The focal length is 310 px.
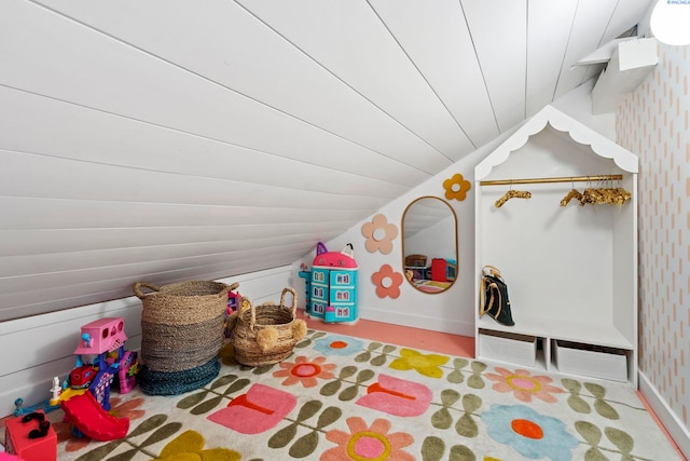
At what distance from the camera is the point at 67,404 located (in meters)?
1.42

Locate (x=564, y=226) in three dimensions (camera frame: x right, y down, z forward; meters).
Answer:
(1.56, -0.03, 2.21)

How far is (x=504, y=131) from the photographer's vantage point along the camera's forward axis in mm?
2406

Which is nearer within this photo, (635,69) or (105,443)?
(105,443)

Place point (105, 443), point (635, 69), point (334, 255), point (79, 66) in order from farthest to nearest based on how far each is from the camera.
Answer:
1. point (334, 255)
2. point (635, 69)
3. point (105, 443)
4. point (79, 66)

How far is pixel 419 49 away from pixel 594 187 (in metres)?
1.79

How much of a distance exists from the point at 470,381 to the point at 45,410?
90.0 inches

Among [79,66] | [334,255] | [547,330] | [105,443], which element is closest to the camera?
[79,66]

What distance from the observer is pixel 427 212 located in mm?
2734

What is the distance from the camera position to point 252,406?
1591 millimetres

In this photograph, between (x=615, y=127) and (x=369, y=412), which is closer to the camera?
(x=369, y=412)

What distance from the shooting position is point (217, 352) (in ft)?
6.32

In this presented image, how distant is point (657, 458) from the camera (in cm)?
124

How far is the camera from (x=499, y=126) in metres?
2.27

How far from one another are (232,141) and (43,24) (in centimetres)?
57

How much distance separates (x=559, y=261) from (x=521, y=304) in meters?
0.41

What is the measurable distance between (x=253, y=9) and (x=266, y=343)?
5.62 ft

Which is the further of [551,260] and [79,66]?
[551,260]

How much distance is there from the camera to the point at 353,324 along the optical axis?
2.86m

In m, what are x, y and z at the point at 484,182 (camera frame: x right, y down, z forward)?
(1.05, -0.36, 2.33)

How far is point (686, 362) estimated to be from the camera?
4.29ft

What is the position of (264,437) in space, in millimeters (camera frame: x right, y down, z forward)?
(-354, 912, 1367)

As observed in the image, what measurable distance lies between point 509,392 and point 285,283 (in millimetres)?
2273
